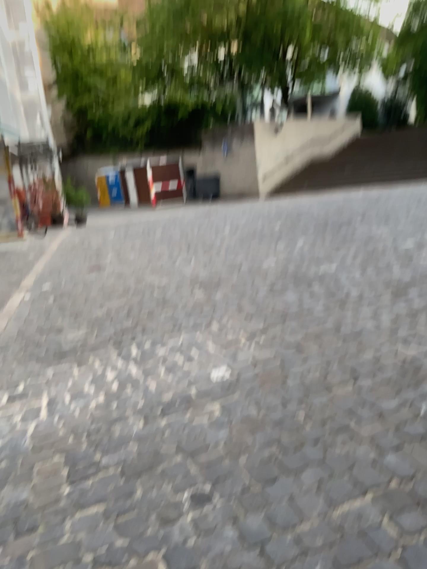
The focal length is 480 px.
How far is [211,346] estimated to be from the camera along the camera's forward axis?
366cm

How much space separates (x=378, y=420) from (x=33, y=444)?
6.08ft

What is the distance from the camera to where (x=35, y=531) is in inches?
79.2

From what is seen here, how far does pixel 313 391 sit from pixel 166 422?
850 millimetres

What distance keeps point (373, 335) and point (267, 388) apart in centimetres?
102

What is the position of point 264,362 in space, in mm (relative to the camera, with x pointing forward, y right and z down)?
(3209, 338, 534)

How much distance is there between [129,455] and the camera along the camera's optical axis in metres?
2.42

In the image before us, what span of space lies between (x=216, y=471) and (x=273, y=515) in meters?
0.40

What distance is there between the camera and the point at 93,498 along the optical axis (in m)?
2.16

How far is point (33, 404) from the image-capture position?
3.14m

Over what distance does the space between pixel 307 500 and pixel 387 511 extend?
305 mm

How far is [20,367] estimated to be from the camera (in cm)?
386

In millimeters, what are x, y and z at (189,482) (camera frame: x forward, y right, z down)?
(2162, -115, 903)

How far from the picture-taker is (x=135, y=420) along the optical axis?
275 cm

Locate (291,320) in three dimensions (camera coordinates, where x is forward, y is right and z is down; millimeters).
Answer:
(4074, 656, 318)

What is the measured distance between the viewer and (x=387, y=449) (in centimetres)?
216

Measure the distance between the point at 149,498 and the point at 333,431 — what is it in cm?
93

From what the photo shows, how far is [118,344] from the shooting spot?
13.4 ft
